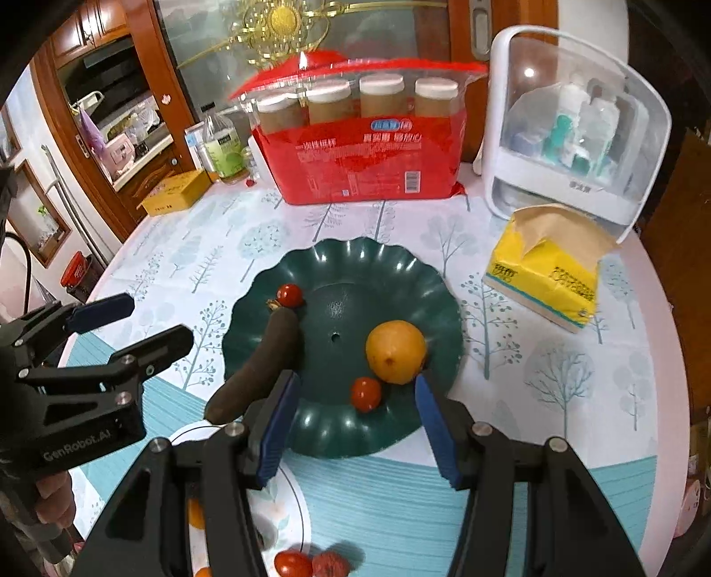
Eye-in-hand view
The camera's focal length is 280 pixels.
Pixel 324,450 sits 193 millimetres from the camera.
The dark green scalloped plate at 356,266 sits 317 millimetres from the camera.
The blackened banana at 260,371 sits 219 millimetres from the camera.
